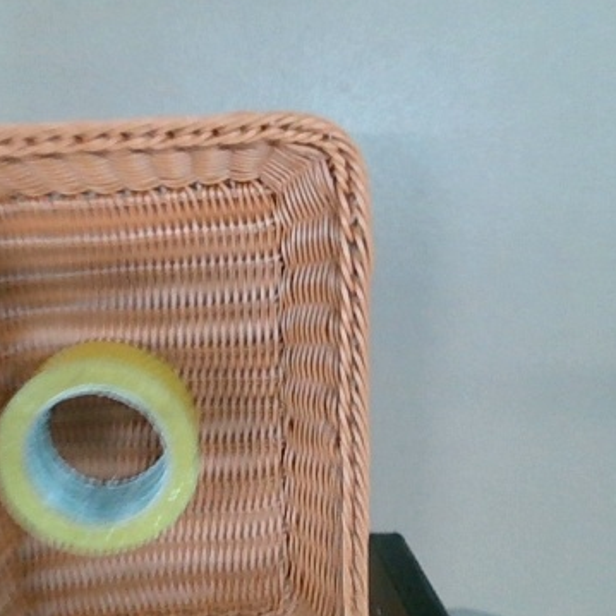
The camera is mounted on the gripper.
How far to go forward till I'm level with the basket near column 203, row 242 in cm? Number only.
23.2
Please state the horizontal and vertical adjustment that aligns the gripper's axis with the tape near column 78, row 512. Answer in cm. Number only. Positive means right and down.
[-6.5, 8.0]
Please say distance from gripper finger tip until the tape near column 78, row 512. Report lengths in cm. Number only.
22.4
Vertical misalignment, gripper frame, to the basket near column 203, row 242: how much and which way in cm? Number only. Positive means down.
-6.9
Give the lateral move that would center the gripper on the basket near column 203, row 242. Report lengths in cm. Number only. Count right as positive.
0.5
